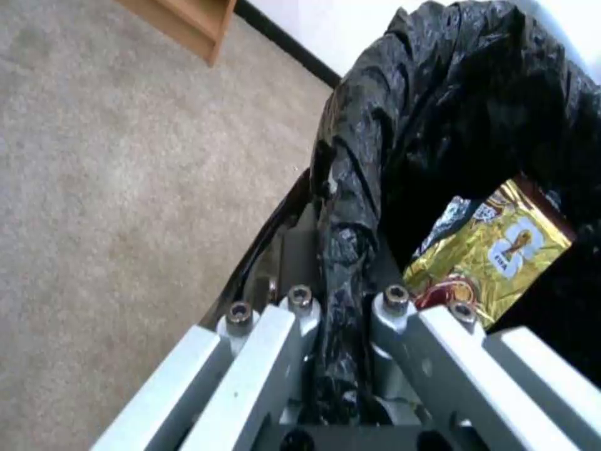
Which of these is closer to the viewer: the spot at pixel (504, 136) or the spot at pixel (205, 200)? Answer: The spot at pixel (504, 136)
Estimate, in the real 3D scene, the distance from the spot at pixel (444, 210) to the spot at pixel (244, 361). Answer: About 18.0 cm
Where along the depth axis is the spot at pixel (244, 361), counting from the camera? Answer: About 7.0 cm
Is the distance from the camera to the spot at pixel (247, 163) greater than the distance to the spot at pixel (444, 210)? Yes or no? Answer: Yes
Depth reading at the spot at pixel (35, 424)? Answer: About 31.7 cm
